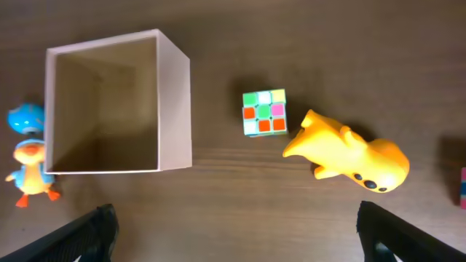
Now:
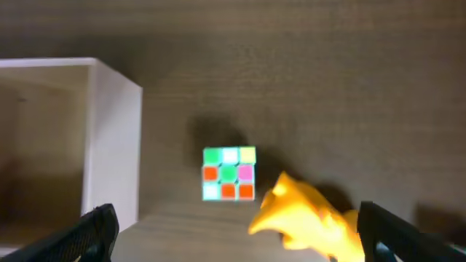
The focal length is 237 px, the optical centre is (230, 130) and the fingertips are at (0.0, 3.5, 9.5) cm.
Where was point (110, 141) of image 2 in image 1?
[171, 94]
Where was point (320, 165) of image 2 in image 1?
[344, 107]
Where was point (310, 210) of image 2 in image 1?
[334, 134]
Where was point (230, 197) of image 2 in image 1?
[266, 131]
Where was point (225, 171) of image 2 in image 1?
[261, 110]
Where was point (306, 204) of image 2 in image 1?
[330, 130]
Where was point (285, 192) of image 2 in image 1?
[312, 123]
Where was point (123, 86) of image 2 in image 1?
[178, 54]
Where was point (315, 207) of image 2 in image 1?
[338, 131]
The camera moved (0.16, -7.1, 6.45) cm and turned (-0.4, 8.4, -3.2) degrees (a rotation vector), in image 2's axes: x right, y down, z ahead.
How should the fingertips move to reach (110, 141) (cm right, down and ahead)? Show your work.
Match in image 1: (171, 94)
Lens distortion: small
Corrected for the turn = (171, 94) rotated by (0.4, -8.4, 3.2) degrees = (135, 86)
Shift in y = 86 - 141 = -55 px
Pixels from centre = 86 - 130 = -44 px
Depth = (focal length × move down - pixels from centre × move ahead) / shift = (237 × (-7.1) - (-44) × 6.45) / (-55) = (-1682.7 - (-283.8)) / (-55) = -1398.9 / (-55) = 25.4 cm
Right of the camera ≈ -13.0 cm
Down from the camera ≈ 1.2 cm
From the fingertips = (right, down, depth) - fingertips = (-13.0, 1.2, 25.4) - (0.0, 3.5, 9.5) = (-13.0, -2.3, 15.9) cm
If I closed now, would that point be between the fingertips? no
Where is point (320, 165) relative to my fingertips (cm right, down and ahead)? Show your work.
Match in image 1: (344, 107)
Lens distortion: small
Corrected for the turn = (344, 107) rotated by (0.4, -8.4, 3.2) degrees = (305, 112)
Shift in y = 112 - 165 = -53 px
Pixels from centre = 112 - 130 = -18 px
Depth = (focal length × move down - pixels from centre × move ahead) / shift = (237 × (-7.1) - (-18) × 6.45) / (-53) = (-1682.7 - (-116.1)) / (-53) = -1566.6 / (-53) = 29.6 cm
Right of the camera = (x - centre x) × depth / focal length = (320 - 230) × 29.6 / 237 = 11.2 cm
Down from the camera = (y - centre y) × depth / focal length = (165 - 130) × 29.6 / 237 = 4.4 cm
From the fingertips = (right, down, depth) - fingertips = (11.2, 4.4, 29.6) - (0.0, 3.5, 9.5) = (11.2, 0.9, 20.1) cm
If I closed now, would that point be between the fingertips? no
